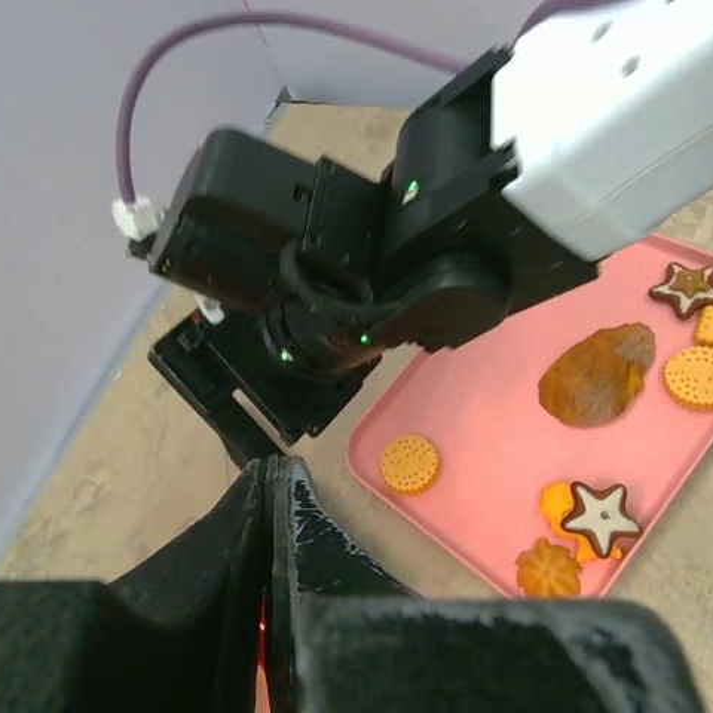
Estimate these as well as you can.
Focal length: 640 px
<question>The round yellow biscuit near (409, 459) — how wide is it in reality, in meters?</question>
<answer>Approximately 0.046 m</answer>
